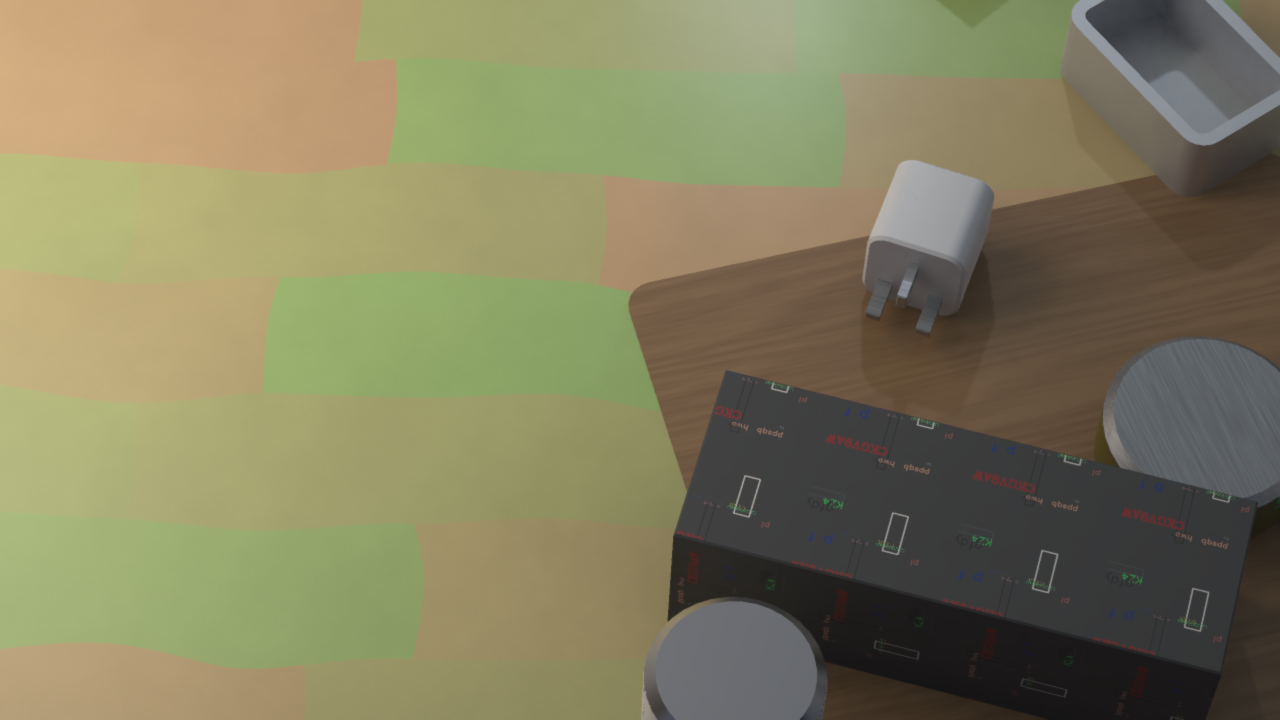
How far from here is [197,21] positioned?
1.576 m

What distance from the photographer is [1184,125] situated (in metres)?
1.511

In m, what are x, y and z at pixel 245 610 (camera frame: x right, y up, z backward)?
(-0.158, -0.100, -1.417)

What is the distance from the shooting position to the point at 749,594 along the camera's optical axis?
54.39 inches

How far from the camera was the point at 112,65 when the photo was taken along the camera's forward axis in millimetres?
1562

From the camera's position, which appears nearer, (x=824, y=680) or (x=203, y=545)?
(x=824, y=680)

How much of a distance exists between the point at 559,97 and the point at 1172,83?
271 mm

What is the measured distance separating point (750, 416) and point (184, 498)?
238 millimetres

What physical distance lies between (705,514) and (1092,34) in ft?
1.030

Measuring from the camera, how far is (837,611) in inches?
54.08

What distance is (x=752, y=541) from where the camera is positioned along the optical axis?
1358mm

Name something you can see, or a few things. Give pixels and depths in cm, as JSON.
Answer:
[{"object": "charger", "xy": [926, 241], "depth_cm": 146.8}, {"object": "tray", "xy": [1177, 85], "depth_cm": 156.6}]

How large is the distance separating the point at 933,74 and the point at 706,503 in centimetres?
29.2

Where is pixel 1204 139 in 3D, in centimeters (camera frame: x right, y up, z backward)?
(24.0, 9.4, -150.7)

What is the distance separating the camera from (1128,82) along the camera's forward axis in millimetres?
1524

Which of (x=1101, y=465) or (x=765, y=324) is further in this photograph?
(x=765, y=324)

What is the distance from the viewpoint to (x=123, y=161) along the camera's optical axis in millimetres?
1534

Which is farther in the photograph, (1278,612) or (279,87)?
(279,87)
